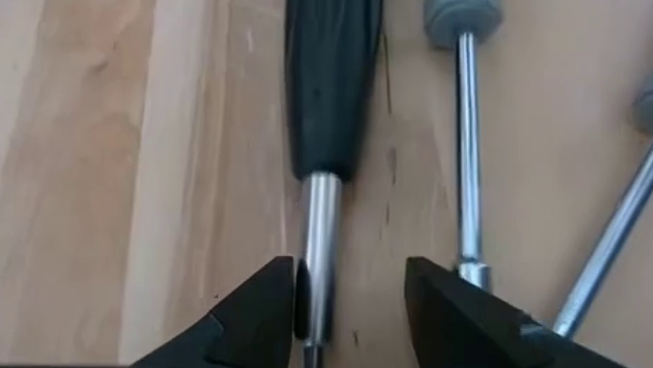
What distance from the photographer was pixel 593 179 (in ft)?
0.383

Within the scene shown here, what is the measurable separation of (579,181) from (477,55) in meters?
0.046

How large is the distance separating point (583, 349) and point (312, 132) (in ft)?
0.237

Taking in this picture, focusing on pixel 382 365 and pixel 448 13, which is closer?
pixel 382 365

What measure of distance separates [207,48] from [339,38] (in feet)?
0.165

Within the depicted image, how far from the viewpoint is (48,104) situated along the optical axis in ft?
0.458

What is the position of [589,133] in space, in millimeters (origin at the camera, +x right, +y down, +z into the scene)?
(70, -13, 122)

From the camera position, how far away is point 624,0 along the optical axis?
0.141 meters

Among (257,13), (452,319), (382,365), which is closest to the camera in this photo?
(452,319)

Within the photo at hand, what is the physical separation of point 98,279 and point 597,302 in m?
0.122

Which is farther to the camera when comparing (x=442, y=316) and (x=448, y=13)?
(x=448, y=13)

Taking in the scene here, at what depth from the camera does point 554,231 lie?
4.41 inches

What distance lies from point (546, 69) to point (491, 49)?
0.053ft

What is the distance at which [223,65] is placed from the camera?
141mm

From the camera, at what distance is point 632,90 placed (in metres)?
0.128

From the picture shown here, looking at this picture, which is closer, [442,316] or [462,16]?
[442,316]

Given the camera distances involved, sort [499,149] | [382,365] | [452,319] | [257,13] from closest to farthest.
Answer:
[452,319] → [382,365] → [499,149] → [257,13]

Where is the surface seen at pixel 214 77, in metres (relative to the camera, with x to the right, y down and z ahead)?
(-0.035, -0.033, 0.139)

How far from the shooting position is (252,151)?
0.128 meters

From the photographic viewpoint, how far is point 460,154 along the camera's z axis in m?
0.119

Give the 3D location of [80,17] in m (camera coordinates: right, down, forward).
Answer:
(-0.086, -0.058, 0.154)

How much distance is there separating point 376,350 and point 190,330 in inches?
2.05

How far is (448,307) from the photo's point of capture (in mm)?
82
